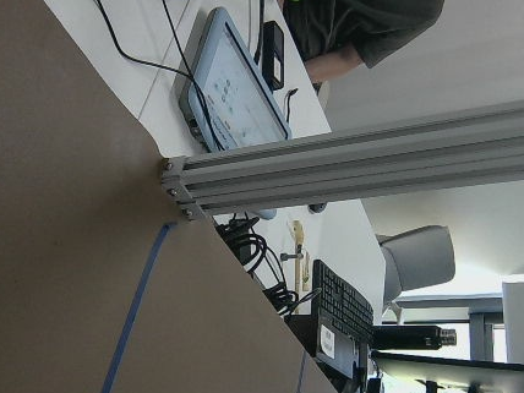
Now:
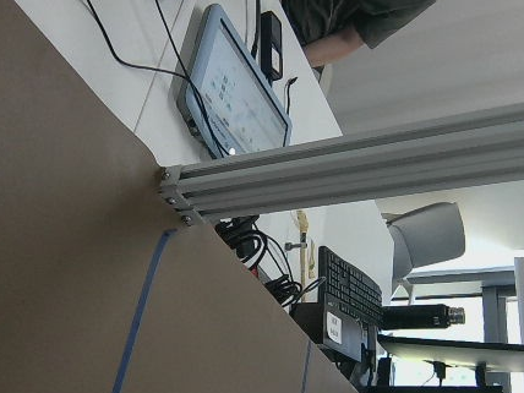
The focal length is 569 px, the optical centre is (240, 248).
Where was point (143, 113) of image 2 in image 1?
[146, 107]
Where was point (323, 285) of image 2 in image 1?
[317, 298]
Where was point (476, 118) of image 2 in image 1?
[495, 112]
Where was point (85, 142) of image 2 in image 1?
[87, 124]
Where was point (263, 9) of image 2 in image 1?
[266, 18]
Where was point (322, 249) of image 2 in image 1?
[317, 262]
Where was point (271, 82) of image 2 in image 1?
[272, 90]
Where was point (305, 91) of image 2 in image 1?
[304, 102]
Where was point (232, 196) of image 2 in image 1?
[234, 189]
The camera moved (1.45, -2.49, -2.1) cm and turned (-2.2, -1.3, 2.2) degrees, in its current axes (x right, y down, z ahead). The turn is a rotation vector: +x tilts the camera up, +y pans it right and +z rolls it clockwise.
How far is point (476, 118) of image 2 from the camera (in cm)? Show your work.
Same point in image 1: (495, 112)
Lens distortion: small
With the camera's turn undone = (495, 112) rotated by (2.2, 1.3, -2.2) degrees = (507, 77)
Shift in y = 77 - 118 = -41 px
Pixels from centre = 77 - 248 = -171 px
Depth = (focal length × move down - pixels from centre × move ahead) / shift = (569 × (-2.49) - (-171) × (-2.1)) / (-41) = (-1416.81 - 359.1) / (-41) = -1775.91 / (-41) = 43.3 cm
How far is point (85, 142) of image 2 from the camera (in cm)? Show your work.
Same point in image 1: (87, 124)
Lens distortion: small
With the camera's turn undone = (87, 124) rotated by (2.2, 1.3, -2.2) degrees = (94, 107)
Shift in y = 107 - 142 = -35 px
Pixels from centre = 107 - 248 = -141 px
Depth = (focal length × move down - pixels from centre × move ahead) / shift = (569 × (-2.49) - (-141) × (-2.1)) / (-35) = (-1416.81 - 296.1) / (-35) = -1712.91 / (-35) = 48.9 cm
